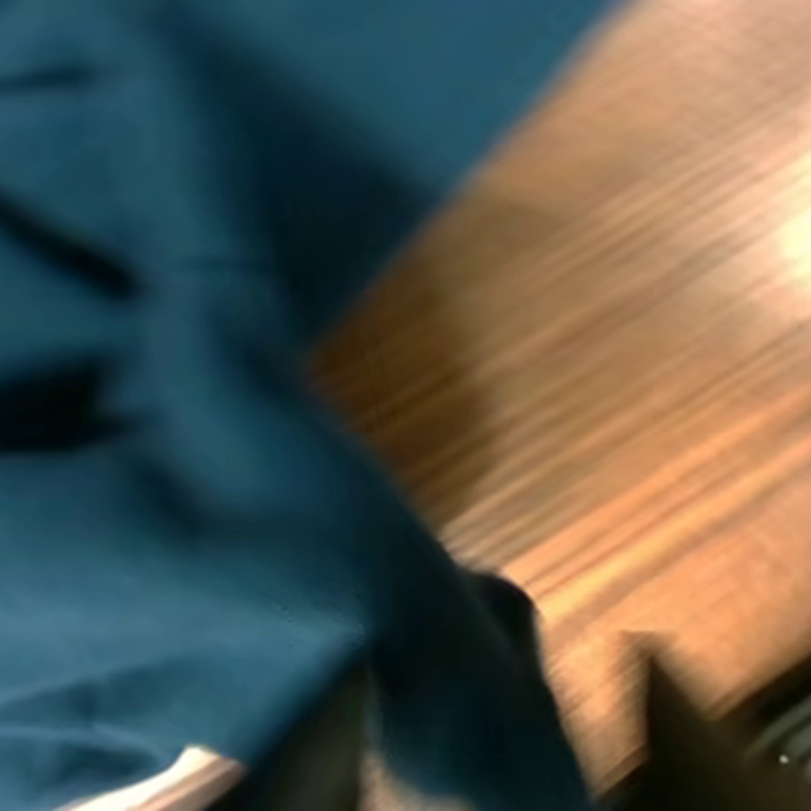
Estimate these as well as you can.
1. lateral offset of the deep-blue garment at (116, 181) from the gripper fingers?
left 99 mm
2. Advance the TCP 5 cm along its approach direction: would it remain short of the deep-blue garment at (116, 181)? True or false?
true
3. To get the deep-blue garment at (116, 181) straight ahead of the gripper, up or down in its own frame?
up
